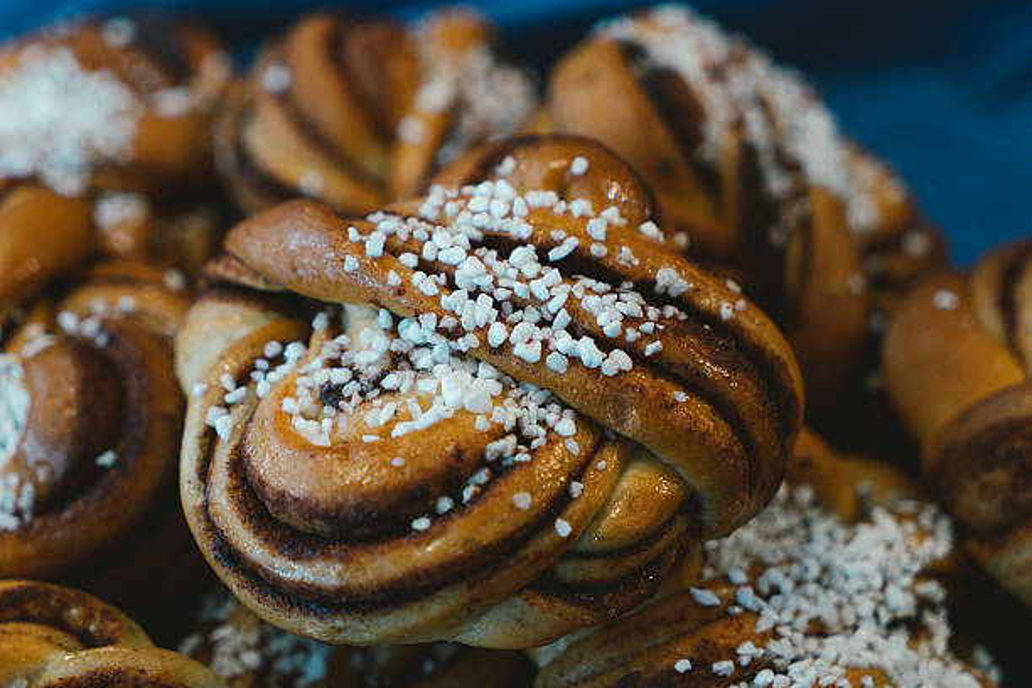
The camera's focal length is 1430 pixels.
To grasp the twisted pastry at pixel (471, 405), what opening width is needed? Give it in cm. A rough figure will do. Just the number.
10
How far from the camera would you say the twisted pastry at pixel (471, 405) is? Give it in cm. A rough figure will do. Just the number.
23
